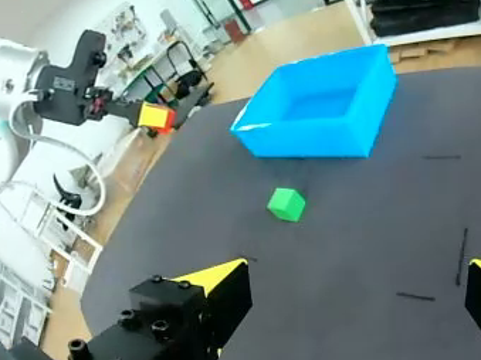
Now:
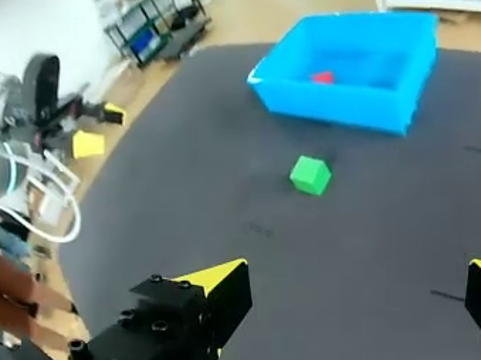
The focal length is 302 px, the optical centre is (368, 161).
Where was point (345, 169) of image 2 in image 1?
[318, 195]
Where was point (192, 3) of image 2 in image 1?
[193, 69]
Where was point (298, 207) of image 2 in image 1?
[280, 233]
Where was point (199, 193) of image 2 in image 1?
[197, 234]
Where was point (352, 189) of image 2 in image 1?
[324, 211]
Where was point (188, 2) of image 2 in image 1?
[189, 68]
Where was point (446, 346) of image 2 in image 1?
[417, 349]
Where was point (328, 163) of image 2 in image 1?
[301, 192]
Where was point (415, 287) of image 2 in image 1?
[382, 293]
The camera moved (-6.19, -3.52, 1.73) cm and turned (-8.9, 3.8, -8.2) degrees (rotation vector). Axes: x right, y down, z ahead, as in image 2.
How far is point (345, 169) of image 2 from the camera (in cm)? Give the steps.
Same point in image 1: (318, 195)
Lens distortion: small
With the camera's turn undone = (318, 195) rotated by (8.9, -3.8, 8.2) degrees = (296, 139)
Disparity in x = 296 - 345 = -49 px
Pixels from centre = 296 - 368 = -72 px
Depth = (focal length * move right - pixels from centre * move ahead) / disparity = (302 * (-6.19) - (-72) * 1.73) / (-49) = (-1869.38 - (-124.56)) / (-49) = -1744.82 / (-49) = 35.6 cm
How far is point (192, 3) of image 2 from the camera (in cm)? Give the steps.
Same point in image 1: (193, 69)
Lens distortion: too large to triangulate
Depth by eye ≈ 284.7 cm
